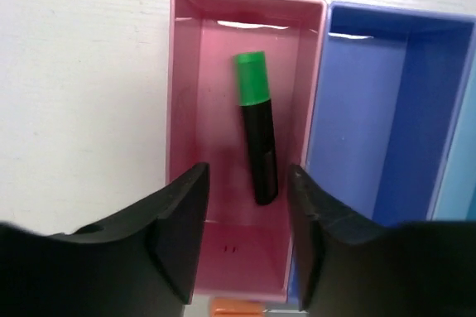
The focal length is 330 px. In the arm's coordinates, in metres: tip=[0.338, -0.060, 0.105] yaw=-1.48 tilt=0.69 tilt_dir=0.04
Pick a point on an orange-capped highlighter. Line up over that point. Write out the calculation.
Orange-capped highlighter: at (228, 314)
Where the gripper would land: (248, 137)
Gap right in the picture ≈ -0.018 m
Gap up in the picture ≈ -0.156 m
Picture right, in the arm's axes = (cos(yaw), sin(yaw)) = (cos(-1.48), sin(-1.48)) = (0.091, -0.996)
Picture up, in the arm's axes = (-sin(yaw), cos(yaw)) = (0.996, 0.091)
Move = gap right · picture right + gap up · picture up = -0.018 · (0.091, -0.996) + (-0.156) · (0.996, 0.091) = (-0.157, 0.004) m
Goal = tip + move = (0.338, -0.060) + (-0.157, 0.004) = (0.181, -0.056) m
Length of the move = √((-0.157)² + 0.004²) = 0.157 m
Lined up before moving (within 0.02 m)? 0.157 ≥ 0.02, so no
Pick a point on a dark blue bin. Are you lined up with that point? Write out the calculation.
Dark blue bin: at (396, 64)
Where the gripper would land: (248, 137)
Gap right in the picture ≈ 0.103 m
Gap up in the picture ≈ 0.049 m
Picture right, in the arm's axes = (cos(yaw), sin(yaw)) = (cos(-1.48), sin(-1.48)) = (0.091, -0.996)
Picture up, in the arm's axes = (-sin(yaw), cos(yaw)) = (0.996, 0.091)
Move = gap right · picture right + gap up · picture up = 0.103 · (0.091, -0.996) + 0.049 · (0.996, 0.091) = (0.058, -0.098) m
Goal = tip + move = (0.338, -0.060) + (0.058, -0.098) = (0.396, -0.158) m
Length of the move = √(0.058² + (-0.098)²) = 0.114 m
Lined up (within 0.02 m)? 0.114 ≥ 0.02, so no
